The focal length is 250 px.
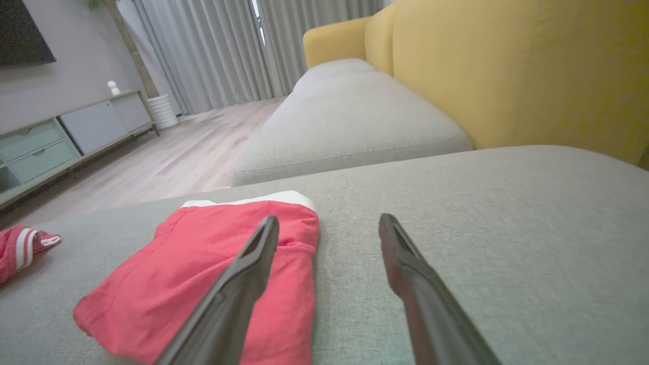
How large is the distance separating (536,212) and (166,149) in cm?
257.7

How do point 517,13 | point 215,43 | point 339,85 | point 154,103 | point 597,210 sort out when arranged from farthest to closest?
point 215,43 → point 154,103 → point 339,85 → point 517,13 → point 597,210

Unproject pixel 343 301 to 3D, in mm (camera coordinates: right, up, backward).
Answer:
(14, -73, -185)

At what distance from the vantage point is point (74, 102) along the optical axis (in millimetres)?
2149

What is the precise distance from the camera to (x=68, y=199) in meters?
1.613

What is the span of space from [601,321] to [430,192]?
0.551ft

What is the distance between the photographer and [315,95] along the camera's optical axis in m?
0.967

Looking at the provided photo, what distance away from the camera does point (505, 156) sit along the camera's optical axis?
0.335m

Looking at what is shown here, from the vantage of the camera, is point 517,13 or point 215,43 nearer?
point 517,13

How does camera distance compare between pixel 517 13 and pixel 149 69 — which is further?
pixel 149 69

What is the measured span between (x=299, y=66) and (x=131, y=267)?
356.3 centimetres

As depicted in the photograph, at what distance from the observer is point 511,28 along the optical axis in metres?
0.408

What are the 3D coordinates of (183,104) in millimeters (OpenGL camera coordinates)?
(-2017, 1406, -3534)

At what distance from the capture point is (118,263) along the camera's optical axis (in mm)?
268

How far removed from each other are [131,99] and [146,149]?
1.808 ft

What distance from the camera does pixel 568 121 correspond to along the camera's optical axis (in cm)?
43.0

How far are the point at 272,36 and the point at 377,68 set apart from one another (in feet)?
6.951

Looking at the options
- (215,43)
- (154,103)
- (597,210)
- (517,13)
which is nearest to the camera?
(597,210)

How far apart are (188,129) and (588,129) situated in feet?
10.256

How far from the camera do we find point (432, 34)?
742 millimetres

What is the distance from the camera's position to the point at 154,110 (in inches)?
108.80

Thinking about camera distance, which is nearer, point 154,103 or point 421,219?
point 421,219

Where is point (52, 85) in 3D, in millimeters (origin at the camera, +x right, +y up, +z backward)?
(-2298, 997, -1985)
